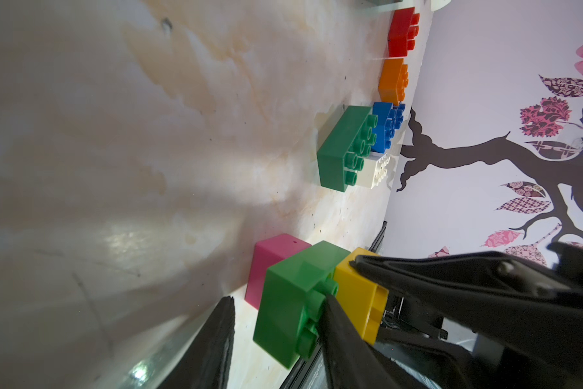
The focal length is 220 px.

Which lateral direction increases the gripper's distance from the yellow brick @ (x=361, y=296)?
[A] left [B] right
A
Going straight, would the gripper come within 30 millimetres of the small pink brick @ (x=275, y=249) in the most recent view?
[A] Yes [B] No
A
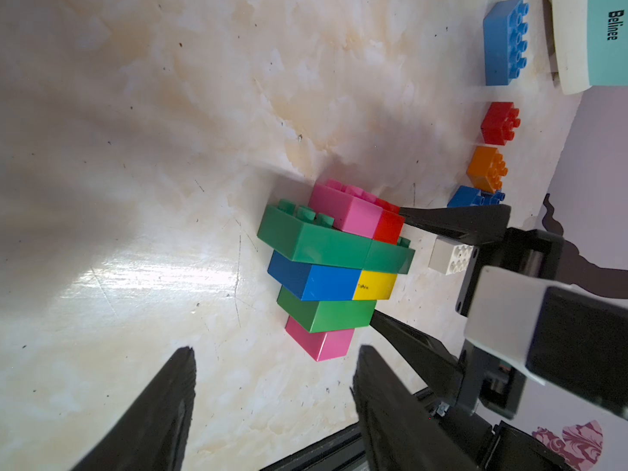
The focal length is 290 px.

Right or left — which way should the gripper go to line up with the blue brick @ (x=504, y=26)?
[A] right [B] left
A
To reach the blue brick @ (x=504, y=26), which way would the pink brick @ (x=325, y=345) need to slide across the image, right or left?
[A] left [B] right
B
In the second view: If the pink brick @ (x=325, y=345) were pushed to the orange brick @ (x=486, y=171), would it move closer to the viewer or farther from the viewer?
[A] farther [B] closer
A
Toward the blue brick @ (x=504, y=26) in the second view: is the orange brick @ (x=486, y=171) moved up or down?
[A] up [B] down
A
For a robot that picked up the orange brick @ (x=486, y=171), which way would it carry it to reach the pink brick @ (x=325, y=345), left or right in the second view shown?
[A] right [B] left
B
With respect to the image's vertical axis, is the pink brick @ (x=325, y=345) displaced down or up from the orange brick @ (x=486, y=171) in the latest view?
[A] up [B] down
B
